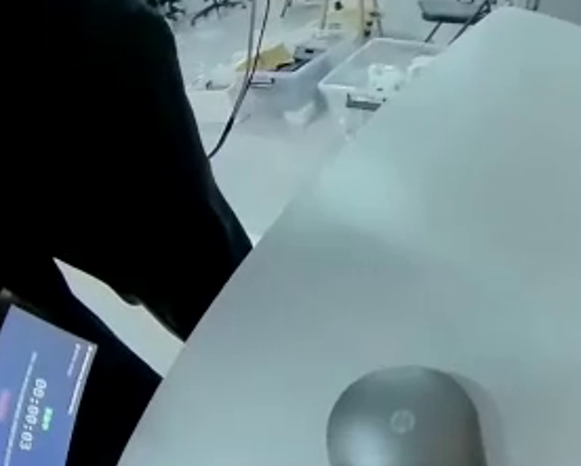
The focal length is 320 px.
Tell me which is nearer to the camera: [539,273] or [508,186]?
[539,273]

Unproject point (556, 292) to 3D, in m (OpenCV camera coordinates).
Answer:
(0.139, 0.024, 0.127)

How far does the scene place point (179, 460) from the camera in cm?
14.0

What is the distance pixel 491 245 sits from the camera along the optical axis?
0.519ft

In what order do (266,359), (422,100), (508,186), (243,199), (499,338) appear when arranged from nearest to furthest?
(499,338)
(266,359)
(508,186)
(422,100)
(243,199)

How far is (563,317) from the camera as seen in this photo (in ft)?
0.383

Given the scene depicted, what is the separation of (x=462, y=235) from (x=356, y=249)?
2.49 inches

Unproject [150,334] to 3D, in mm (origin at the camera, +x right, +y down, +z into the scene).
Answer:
(-545, 349, 1207)

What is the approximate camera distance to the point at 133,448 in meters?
0.153

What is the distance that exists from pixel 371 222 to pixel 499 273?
83 millimetres

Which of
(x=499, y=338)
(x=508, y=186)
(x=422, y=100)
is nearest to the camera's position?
(x=499, y=338)

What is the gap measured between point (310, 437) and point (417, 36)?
2462mm

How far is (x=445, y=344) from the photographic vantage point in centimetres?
13.1

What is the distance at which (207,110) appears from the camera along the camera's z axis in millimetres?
1864

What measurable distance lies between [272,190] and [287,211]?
1.153m

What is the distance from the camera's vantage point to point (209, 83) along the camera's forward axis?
1848 mm

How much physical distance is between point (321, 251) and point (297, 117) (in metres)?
1.451

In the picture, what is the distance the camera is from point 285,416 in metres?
0.136

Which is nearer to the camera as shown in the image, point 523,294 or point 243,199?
point 523,294

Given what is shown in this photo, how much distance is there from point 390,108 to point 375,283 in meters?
0.182

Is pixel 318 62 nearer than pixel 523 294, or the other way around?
pixel 523 294

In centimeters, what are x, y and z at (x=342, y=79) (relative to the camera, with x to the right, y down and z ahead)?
(18.8, -67.5, 140.2)

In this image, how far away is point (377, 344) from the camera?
0.468 ft
